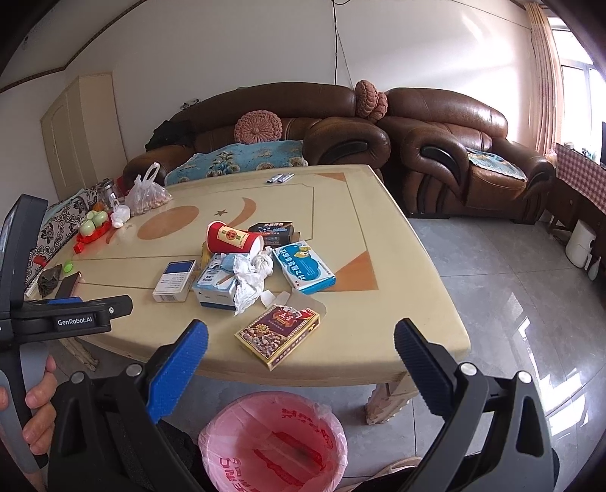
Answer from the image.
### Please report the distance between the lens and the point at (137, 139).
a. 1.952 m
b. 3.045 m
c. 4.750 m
a

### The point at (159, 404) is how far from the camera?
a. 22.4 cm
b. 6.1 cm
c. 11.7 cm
b

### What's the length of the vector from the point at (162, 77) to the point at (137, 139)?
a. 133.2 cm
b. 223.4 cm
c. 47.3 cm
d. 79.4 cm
d

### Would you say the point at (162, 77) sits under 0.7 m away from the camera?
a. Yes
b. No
b

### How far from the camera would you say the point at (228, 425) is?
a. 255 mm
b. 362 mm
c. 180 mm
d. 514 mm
b

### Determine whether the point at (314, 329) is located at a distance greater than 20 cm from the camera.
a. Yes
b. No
a

